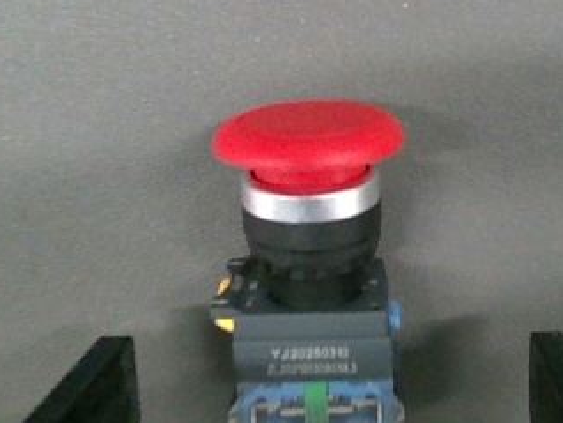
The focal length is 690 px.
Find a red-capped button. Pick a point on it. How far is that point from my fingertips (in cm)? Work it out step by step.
Where the fingertips would meet: pixel (336, 380), depth ≈ 16.4 cm
Red-capped button: pixel (300, 147), depth ≈ 13.1 cm
Ahead = object depth − fingertip depth = 13.1 − 16.4 = -3.3 cm
Right of the fingertips ≈ -0.5 cm
Down from the fingertips ≈ -5.7 cm
Distance = √(ahead² + right² + down²) = √((-3.3)² + (-0.5)² + (-5.7)²) = 6.6 cm
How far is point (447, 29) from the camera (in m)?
0.158
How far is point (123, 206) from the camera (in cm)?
16.3
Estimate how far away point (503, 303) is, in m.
0.170
